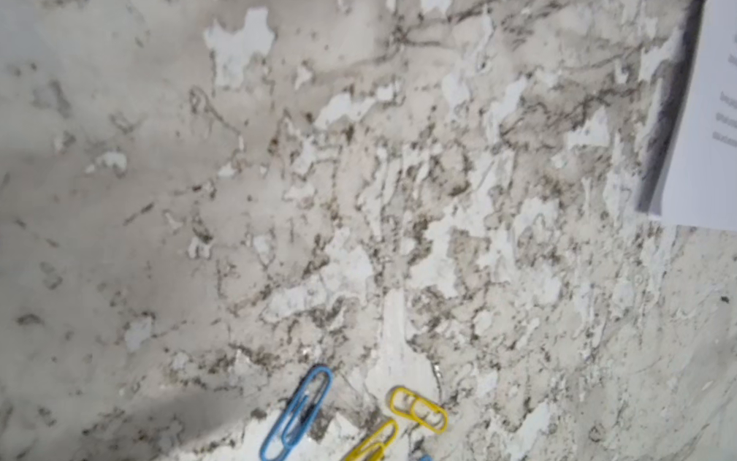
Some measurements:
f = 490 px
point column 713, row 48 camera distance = 212 mm.
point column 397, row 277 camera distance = 135 mm.
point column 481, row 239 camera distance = 154 mm.
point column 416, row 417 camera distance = 147 mm.
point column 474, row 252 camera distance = 153 mm.
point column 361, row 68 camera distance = 116 mm.
